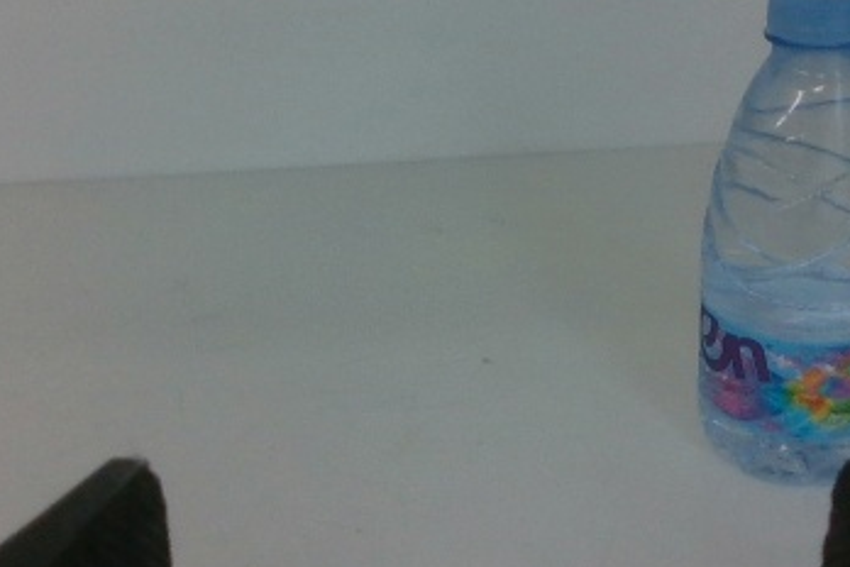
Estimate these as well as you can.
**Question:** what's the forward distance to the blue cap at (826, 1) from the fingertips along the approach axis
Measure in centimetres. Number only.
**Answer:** 21.7

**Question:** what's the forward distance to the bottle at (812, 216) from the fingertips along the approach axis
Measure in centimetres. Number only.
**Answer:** 21.7

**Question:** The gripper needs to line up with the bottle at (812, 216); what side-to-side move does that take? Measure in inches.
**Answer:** 4.2 to the right

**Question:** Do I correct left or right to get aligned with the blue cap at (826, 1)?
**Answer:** right

